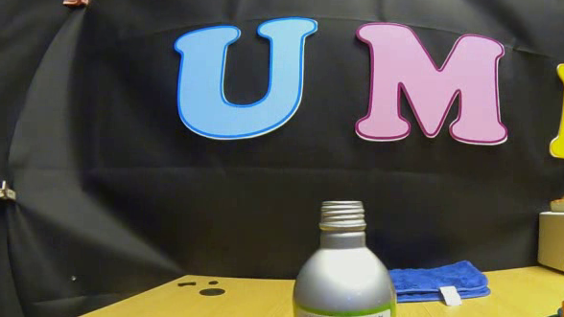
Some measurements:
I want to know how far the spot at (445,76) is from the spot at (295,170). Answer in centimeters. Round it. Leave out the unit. 39
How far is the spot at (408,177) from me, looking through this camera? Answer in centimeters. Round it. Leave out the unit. 58
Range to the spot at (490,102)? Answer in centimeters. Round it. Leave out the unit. 55
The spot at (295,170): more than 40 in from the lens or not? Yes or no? No
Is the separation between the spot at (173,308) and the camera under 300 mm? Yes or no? No
